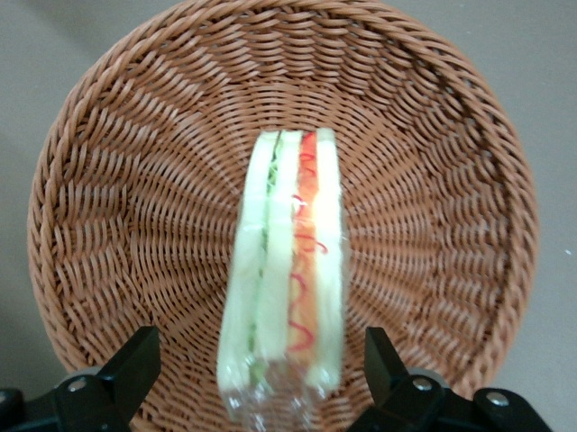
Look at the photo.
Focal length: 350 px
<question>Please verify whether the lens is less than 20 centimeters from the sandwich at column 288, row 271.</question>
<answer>yep</answer>
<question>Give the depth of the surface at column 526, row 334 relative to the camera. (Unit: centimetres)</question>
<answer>26.2 centimeters</answer>
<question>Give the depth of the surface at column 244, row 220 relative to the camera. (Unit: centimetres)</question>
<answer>17.1 centimeters</answer>
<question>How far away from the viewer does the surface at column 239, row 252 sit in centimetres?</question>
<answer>16.1 centimeters</answer>
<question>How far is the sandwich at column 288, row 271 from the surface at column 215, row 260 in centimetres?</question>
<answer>10.3 centimeters</answer>
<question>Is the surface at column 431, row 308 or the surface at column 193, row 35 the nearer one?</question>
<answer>the surface at column 193, row 35</answer>
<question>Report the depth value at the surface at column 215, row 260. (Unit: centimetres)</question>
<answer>24.2 centimeters</answer>
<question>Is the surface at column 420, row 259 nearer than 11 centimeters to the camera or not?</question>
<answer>nope</answer>
